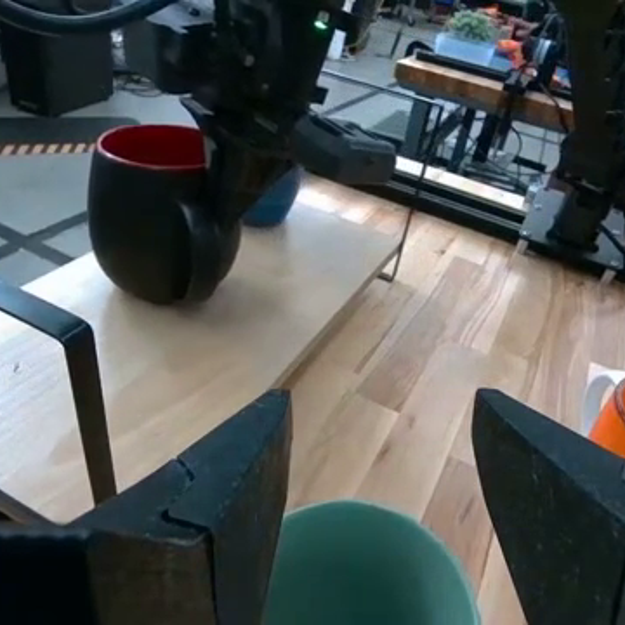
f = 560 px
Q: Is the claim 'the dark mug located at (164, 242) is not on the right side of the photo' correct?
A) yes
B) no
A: A
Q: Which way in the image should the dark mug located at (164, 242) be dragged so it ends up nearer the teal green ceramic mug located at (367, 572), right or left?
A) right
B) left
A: A
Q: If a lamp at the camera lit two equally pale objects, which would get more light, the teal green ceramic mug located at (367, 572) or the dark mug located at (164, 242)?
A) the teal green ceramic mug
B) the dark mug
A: A
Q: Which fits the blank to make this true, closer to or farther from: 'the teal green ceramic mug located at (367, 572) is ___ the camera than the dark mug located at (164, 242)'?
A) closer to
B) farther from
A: A
